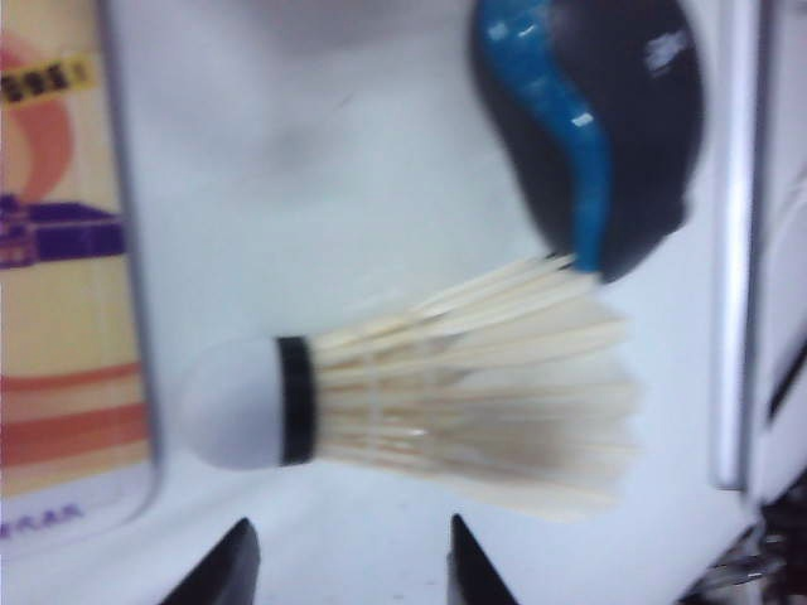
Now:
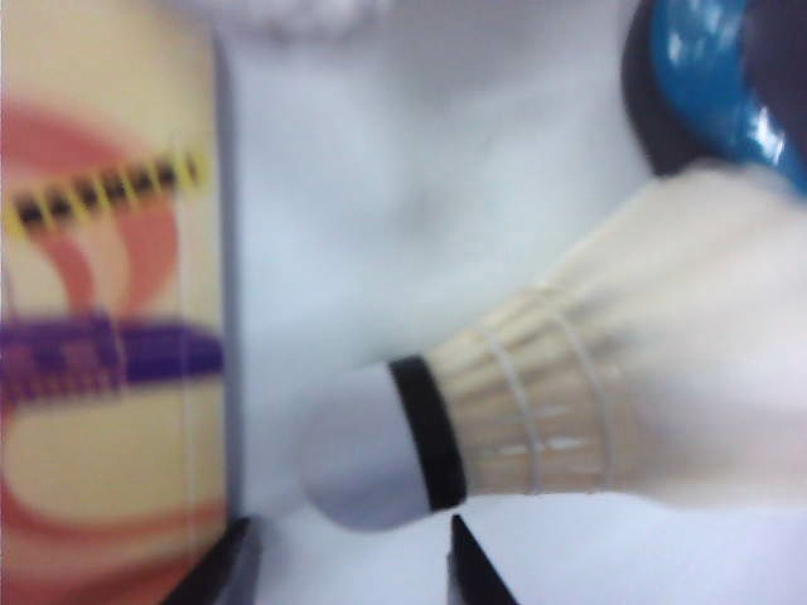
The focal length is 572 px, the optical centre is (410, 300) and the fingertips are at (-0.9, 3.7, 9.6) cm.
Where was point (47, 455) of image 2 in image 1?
out of view
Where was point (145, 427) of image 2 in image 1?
[55, 300]
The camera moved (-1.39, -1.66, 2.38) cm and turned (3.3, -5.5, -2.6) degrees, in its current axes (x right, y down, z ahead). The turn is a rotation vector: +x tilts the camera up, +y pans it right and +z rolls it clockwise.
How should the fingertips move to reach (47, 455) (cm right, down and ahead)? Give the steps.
Match in image 1: out of view, so can't triangulate
Depth by eye: about 8.3 cm
Right of the camera = (x - centre x) * depth / focal length = (47 - 410) * 8.3 / 572 = -5.3 cm
Down from the camera = (y - centre y) * depth / focal length = (455 - 300) * 8.3 / 572 = 2.2 cm
Offset = (right, down, depth) - fingertips = (-5.3, 2.2, 8.3) - (-0.9, 3.7, 9.6) = (-4.4, -1.5, -1.3) cm
Between the fingers? no
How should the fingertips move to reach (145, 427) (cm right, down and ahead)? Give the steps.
Match in image 1: (55, 300)
Lens distortion: small
Without the rotation = (55, 300) rotated by (-3.3, 5.5, 2.6) degrees = (126, 318)
Disparity in y = 318 - 427 = -109 px
Pixels from centre = 318 - 300 = 18 px
Depth = (focal length * move down - pixels from centre * move ahead) / disparity = (572 * (-1.66) - 18 * 2.38) / (-109) = (-949.52 - 42.84) / (-109) = -992.36 / (-109) = 9.1 cm
Right of the camera = (x - centre x) * depth / focal length = (145 - 410) * 9.1 / 572 = -4.2 cm
Down from the camera = (y - centre y) * depth / focal length = (427 - 300) * 9.1 / 572 = 2.0 cm
Offset = (right, down, depth) - fingertips = (-4.2, 2.0, 9.1) - (-0.9, 3.7, 9.6) = (-3.3, -1.7, -0.5) cm
Between the fingers? maybe
